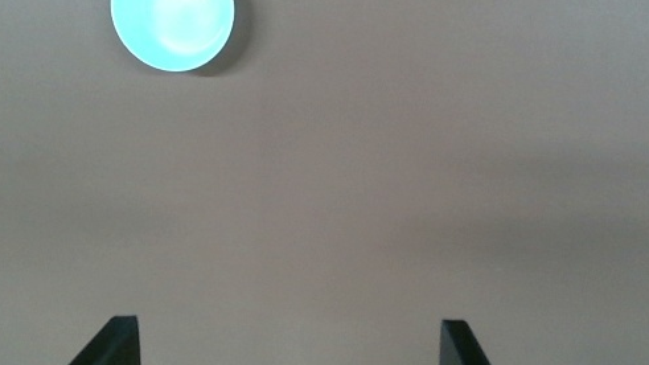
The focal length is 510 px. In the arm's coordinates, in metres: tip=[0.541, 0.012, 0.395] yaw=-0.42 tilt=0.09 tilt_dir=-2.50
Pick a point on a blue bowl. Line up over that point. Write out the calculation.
Blue bowl: at (173, 5)
Where the gripper would land: (330, 130)
Gap right in the picture ~ -0.156 m
Gap up in the picture ~ 0.132 m
Picture right, in the arm's axes = (cos(yaw), sin(yaw)) = (cos(-0.42), sin(-0.42)) = (0.913, -0.408)
Picture up, in the arm's axes = (-sin(yaw), cos(yaw)) = (0.408, 0.913)
Move = gap right * picture right + gap up * picture up = -0.156 * (0.913, -0.408) + 0.132 * (0.408, 0.913) = (-0.089, 0.184) m
Target = tip + move = (0.541, 0.012) + (-0.089, 0.184) = (0.452, 0.196) m
Length of the move = sqrt((-0.089)**2 + 0.184**2) = 0.204 m
Lined up before moving (within 0.02 m)? 0.204 >= 0.02, so no
